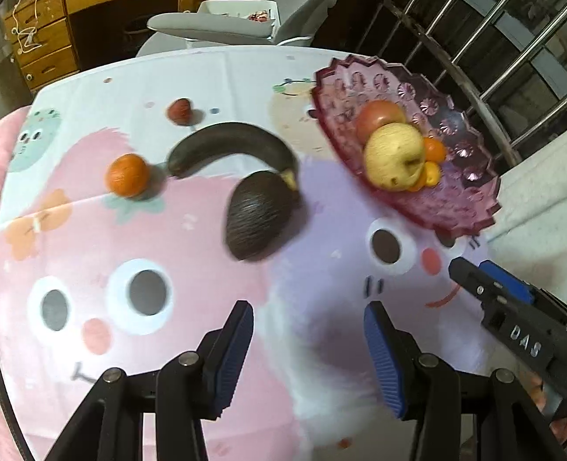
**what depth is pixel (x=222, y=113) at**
11.9 in

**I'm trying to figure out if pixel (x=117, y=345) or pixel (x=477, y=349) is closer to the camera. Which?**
pixel (x=117, y=345)

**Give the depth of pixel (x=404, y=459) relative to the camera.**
7.5 in

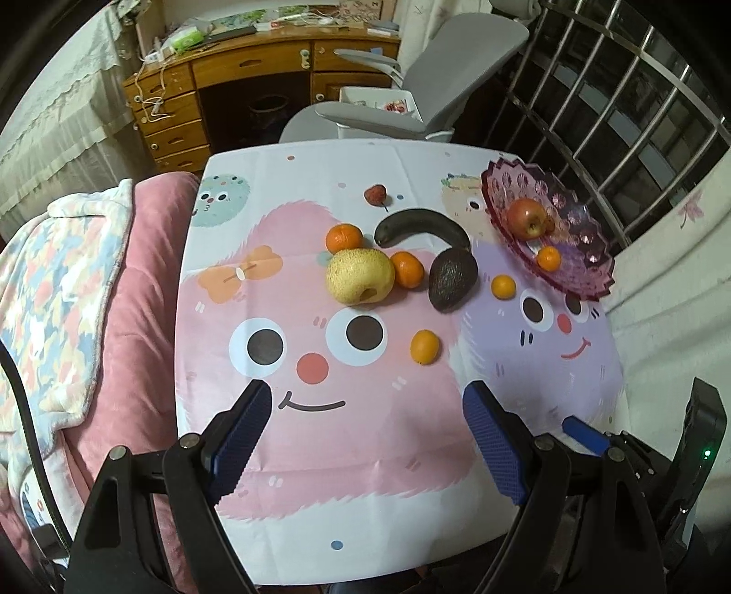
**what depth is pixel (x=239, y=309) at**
12.0 in

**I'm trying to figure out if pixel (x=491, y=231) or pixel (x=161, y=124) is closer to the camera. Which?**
pixel (x=491, y=231)

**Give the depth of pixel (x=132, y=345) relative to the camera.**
15.5 in

